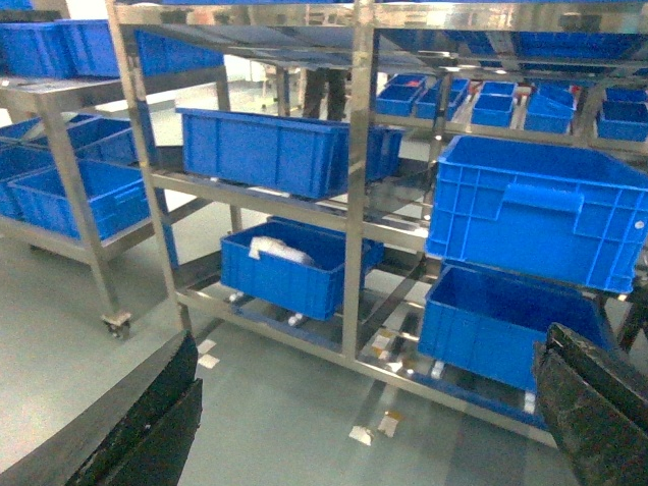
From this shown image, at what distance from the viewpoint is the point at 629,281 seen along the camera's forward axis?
24.00 inches

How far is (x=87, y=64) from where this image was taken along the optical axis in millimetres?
1470

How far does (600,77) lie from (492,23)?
1.844 ft

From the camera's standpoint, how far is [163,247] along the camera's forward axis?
130.5cm

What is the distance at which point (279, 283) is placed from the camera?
128.3 centimetres

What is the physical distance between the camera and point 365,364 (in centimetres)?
108.6

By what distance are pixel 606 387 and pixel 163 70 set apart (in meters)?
1.620

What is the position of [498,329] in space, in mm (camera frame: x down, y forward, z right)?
(214, 998, 430)

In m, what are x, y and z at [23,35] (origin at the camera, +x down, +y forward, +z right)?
(-0.716, 1.465, -1.030)

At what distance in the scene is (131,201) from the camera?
1.494 meters

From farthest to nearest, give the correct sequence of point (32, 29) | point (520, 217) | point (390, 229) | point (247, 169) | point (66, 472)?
point (32, 29)
point (247, 169)
point (390, 229)
point (520, 217)
point (66, 472)

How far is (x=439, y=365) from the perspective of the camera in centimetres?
108.8

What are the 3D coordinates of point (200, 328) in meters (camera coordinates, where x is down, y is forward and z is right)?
(0.333, 1.601, -0.478)

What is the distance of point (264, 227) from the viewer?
58.89 inches

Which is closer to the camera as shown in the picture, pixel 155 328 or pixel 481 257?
pixel 481 257

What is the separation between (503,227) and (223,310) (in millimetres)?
918

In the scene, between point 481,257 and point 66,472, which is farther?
point 481,257

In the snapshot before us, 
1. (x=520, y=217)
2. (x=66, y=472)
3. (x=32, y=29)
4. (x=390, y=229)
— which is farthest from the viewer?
(x=32, y=29)

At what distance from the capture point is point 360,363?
1092mm

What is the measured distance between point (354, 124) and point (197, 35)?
1.847 ft

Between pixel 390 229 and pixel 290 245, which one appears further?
pixel 290 245

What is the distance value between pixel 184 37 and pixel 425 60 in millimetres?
653

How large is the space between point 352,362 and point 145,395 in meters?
1.075
